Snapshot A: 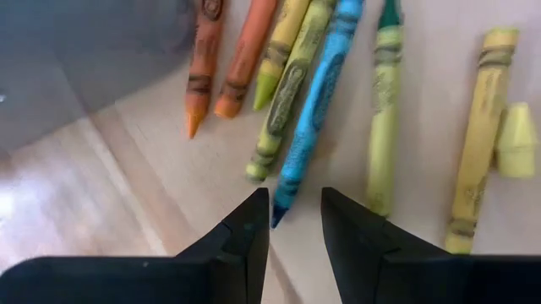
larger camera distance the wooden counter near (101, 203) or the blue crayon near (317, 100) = the wooden counter
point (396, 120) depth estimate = 101 mm
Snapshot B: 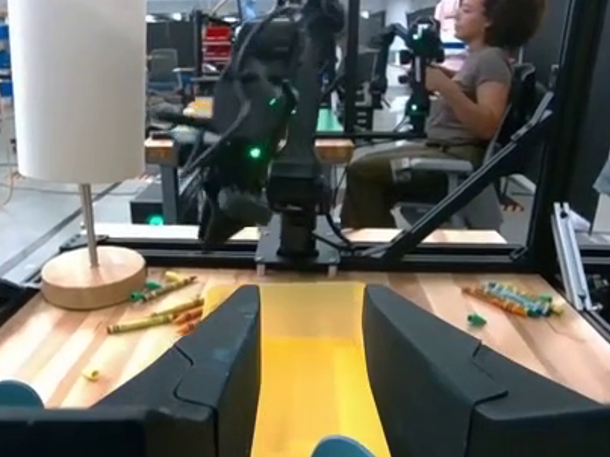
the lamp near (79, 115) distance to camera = 535 mm
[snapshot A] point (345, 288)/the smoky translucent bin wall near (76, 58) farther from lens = the smoky translucent bin wall near (76, 58)
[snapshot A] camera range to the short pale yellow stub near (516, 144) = 95 mm
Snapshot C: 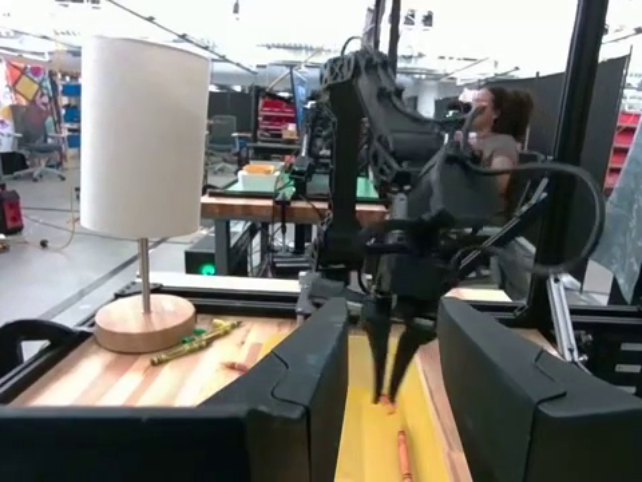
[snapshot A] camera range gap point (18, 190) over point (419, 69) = 23 mm
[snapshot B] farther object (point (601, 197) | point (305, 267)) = point (601, 197)
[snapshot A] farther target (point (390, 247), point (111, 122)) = point (111, 122)
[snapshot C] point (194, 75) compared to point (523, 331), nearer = point (194, 75)
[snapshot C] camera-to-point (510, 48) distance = 4599 mm
